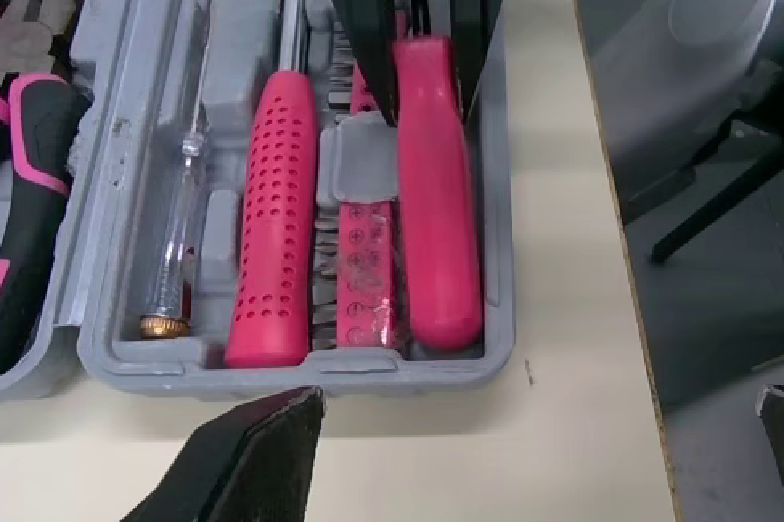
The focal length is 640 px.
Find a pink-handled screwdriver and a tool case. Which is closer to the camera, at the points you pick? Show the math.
Pink-handled screwdriver: pixel (270, 312), depth ≈ 17.6 cm
Tool case: pixel (138, 42), depth ≈ 20.4 cm
Compare the depths: 17.6 < 20.4
Closer: pink-handled screwdriver
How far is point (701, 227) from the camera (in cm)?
88.9
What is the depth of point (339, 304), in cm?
18.0
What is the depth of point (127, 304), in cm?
17.7
